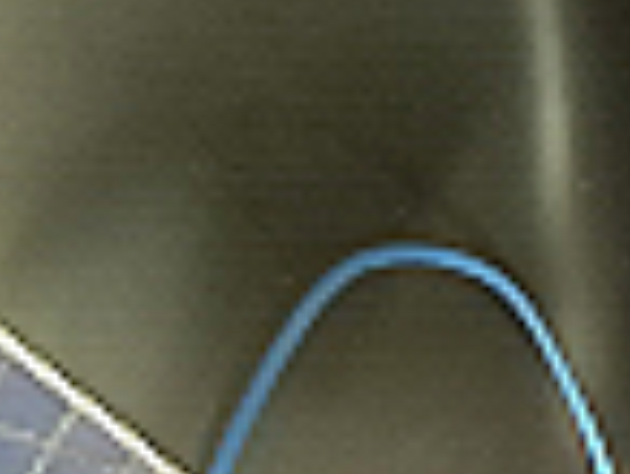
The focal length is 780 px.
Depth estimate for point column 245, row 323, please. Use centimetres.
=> 18.2
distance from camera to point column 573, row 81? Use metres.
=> 0.186
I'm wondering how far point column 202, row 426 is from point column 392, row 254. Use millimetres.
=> 59
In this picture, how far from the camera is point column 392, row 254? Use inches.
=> 7.1
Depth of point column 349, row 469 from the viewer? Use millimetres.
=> 196
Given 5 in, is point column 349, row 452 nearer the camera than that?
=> no
